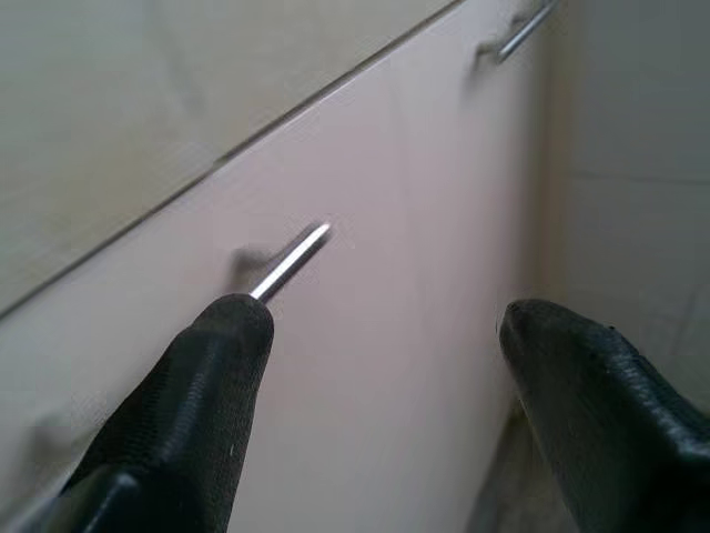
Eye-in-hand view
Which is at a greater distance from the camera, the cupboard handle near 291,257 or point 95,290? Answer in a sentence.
Ranking the cupboard handle near 291,257 and point 95,290 by depth, the farther comes out as the cupboard handle near 291,257.
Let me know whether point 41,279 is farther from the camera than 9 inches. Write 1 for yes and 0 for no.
0
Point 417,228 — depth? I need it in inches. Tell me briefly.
In camera coordinates, point 417,228 has a depth of 13.0 inches.
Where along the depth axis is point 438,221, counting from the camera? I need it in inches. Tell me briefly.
Point 438,221 sits 14.1 inches from the camera.
